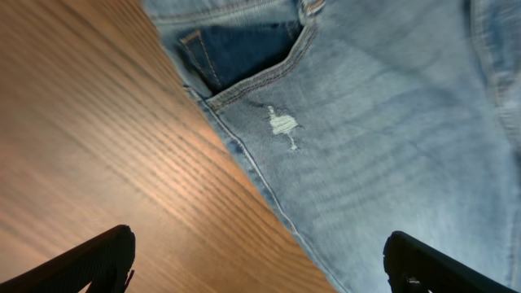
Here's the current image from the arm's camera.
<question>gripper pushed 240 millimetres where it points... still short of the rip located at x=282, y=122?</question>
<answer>No.</answer>
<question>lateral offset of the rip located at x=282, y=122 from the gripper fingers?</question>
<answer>1.7 centimetres to the right.</answer>
